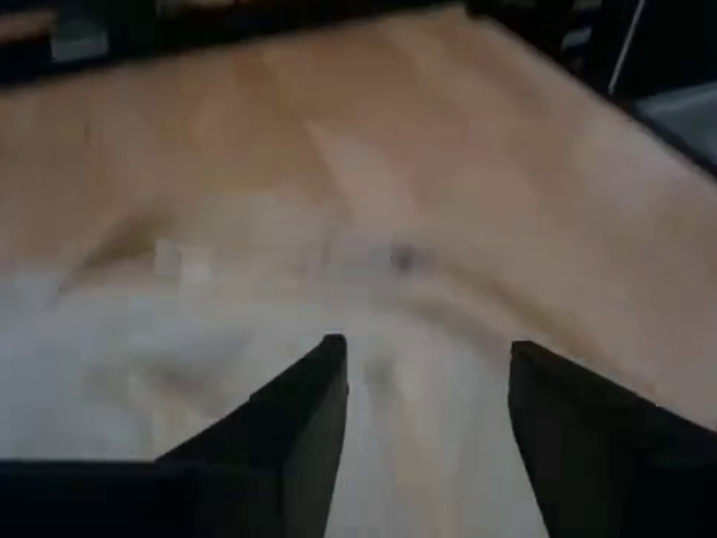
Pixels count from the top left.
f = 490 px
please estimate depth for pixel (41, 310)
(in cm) It's about 29.0 cm away.
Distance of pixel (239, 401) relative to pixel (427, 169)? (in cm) Just about 22.0 cm.
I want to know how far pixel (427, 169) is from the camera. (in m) Somewhere near 0.369 m.
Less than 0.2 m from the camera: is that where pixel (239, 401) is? No.
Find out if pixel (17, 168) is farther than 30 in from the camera No.
